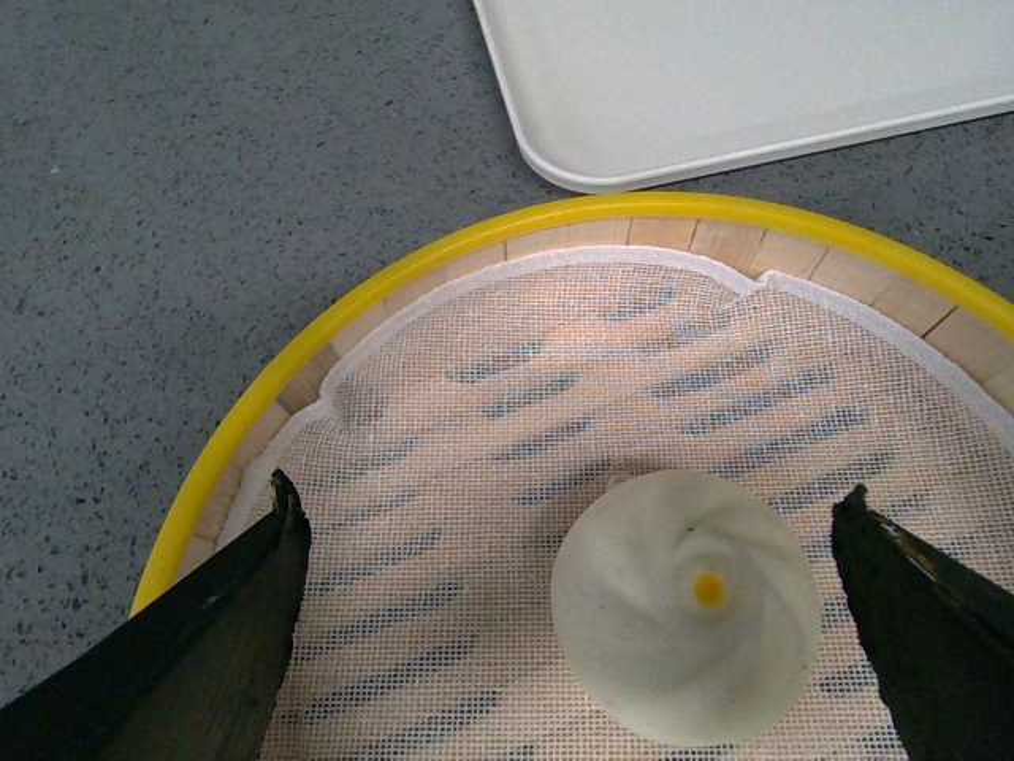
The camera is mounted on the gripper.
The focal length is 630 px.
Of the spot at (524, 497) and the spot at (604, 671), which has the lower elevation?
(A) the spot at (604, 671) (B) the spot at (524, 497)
B
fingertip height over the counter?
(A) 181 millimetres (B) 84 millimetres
B
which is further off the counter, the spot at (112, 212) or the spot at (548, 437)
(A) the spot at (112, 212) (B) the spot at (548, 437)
B
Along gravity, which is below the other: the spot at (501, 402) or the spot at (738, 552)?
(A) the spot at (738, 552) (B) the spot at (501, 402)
B
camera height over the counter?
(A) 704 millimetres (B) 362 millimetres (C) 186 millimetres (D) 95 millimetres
C
